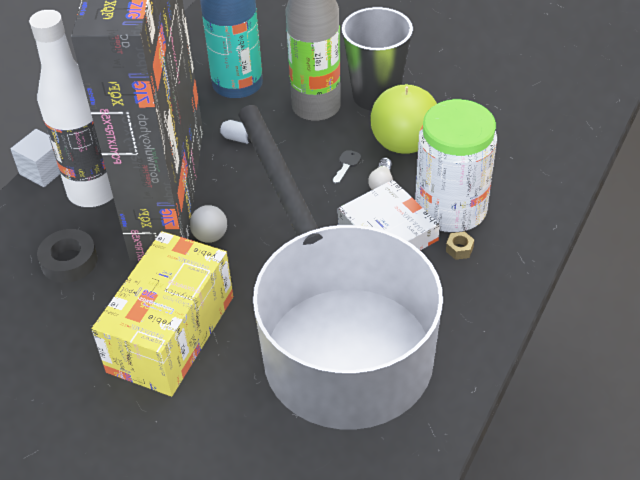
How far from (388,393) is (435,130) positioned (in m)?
0.275

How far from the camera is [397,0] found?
1355 millimetres

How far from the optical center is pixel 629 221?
6.196ft

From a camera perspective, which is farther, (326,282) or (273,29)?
(273,29)

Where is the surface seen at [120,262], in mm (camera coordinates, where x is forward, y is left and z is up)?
(1052, 212, -24)

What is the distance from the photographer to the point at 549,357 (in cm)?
168.5

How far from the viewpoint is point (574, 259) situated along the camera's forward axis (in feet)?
6.002

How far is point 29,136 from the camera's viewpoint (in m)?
1.131

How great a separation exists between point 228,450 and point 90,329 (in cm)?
20.3

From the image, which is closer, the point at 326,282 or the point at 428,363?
the point at 428,363

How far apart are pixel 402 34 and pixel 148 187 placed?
0.385 m

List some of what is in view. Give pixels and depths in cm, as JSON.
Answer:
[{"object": "bulb", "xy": [380, 174], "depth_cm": 109.1}, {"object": "key", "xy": [348, 162], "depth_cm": 113.9}]

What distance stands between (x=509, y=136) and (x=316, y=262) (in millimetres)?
329

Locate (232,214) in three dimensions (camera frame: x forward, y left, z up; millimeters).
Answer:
(1094, 97, 28)

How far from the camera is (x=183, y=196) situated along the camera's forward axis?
1.042 metres

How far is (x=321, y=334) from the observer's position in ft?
3.202

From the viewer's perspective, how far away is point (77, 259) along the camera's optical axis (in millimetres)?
1031

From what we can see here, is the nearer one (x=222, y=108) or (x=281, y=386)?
(x=281, y=386)
